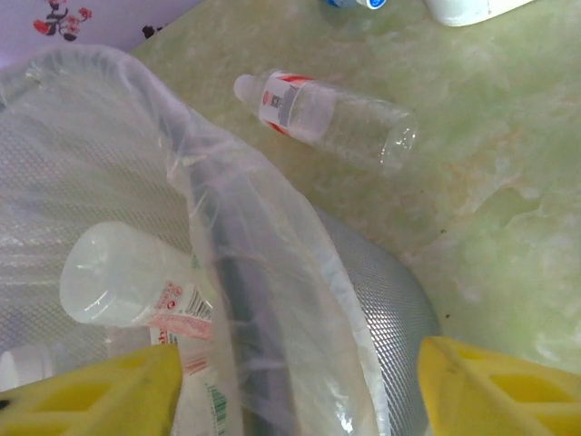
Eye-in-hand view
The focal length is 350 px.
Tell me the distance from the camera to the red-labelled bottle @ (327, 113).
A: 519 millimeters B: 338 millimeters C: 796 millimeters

B

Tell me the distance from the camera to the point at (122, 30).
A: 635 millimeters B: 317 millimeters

A

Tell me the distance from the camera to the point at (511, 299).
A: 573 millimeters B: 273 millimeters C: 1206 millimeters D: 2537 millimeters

B

